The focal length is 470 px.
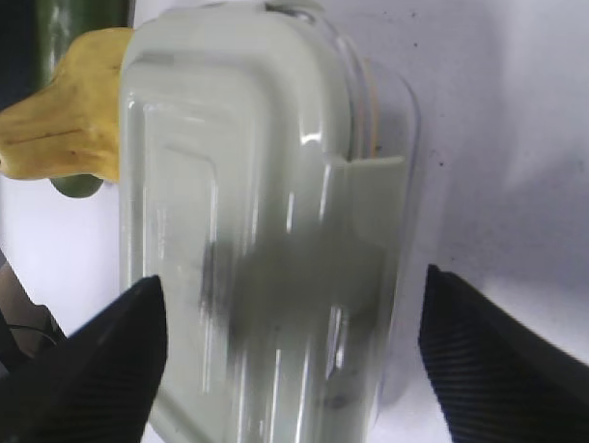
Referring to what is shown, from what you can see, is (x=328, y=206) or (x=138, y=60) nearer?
(x=328, y=206)

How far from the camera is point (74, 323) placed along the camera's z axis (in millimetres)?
421

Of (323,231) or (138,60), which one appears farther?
(138,60)

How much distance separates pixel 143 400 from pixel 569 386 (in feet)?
0.272

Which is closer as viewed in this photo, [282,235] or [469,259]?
[282,235]

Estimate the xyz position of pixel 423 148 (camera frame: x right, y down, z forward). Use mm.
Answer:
(39, -22, 143)

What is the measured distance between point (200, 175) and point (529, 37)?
0.089 metres

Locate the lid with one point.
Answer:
(268, 235)

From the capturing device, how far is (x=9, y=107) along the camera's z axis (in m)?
0.183

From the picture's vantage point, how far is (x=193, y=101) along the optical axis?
4.47 inches

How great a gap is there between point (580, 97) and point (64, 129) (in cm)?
17.2

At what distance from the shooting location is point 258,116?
96mm

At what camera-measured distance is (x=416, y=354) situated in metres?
0.156

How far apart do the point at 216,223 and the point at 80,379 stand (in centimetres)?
4.7

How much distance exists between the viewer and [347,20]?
0.157 metres

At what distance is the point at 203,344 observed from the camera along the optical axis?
0.417 ft

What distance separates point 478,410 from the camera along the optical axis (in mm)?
93

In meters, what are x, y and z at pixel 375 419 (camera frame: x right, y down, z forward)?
(0.029, 0.071, 0.172)
